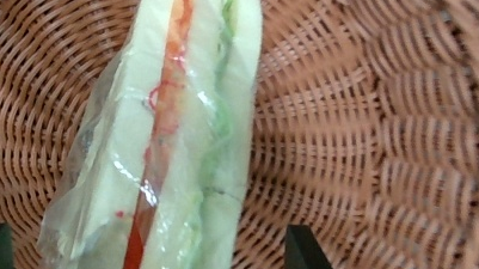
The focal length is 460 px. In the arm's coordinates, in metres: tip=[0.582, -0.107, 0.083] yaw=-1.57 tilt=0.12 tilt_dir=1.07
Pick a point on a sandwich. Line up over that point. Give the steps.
Sandwich: at (173, 171)
Going straight down, the gripper lands at: (152, 231)
Offset right in the image ≈ 0.010 m
Offset up in the image ≈ 0.029 m
Image right, in the arm's axes = (cos(yaw), sin(yaw)) = (cos(-1.57), sin(-1.57)) = (0.001, -1.000)
Image up, in the arm's axes = (-sin(yaw), cos(yaw)) = (1.000, 0.001)
Move = offset right × image right + offset up × image up = 0.010 × (0.001, -1.000) + 0.029 × (1.000, 0.001) = (0.029, -0.010) m
Goal = tip + move = (0.582, -0.107) + (0.029, -0.010) = (0.611, -0.117) m
Distance to move = √(0.029² + (-0.010)²) = 0.031 m
Lined up to begin with (within 0.02 m)? 0.031 ≥ 0.02, so no
